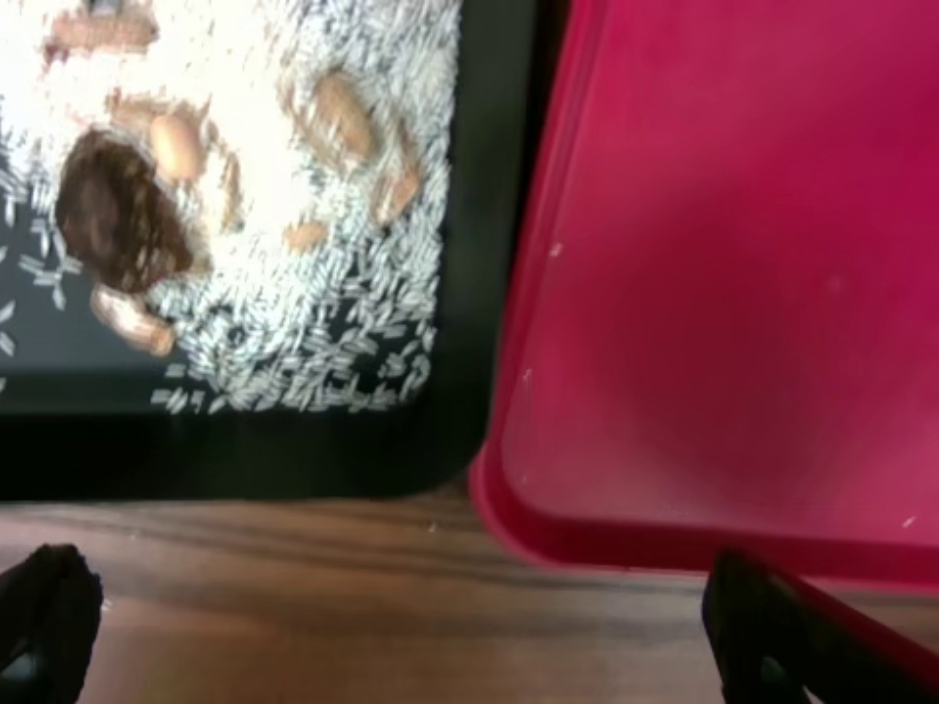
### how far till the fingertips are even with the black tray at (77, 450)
8.8 cm.

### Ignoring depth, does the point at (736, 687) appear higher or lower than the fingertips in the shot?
Lower.

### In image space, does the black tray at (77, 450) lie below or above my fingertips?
Above.

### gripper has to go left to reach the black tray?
Yes.

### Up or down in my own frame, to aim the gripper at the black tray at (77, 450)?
Down.

